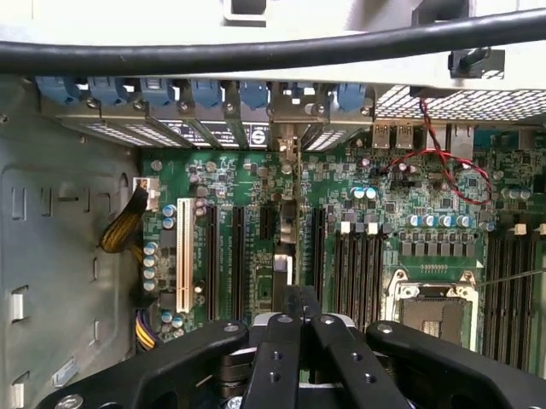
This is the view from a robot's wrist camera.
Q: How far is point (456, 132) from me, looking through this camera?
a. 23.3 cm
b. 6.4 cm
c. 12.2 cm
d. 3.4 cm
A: a
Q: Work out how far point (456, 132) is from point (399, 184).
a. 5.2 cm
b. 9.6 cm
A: a
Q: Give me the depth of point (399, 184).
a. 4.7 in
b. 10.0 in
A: b
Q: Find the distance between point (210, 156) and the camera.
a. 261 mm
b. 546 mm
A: a
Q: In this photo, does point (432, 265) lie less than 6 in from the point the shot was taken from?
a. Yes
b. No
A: b
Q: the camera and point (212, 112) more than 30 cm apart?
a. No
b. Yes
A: a
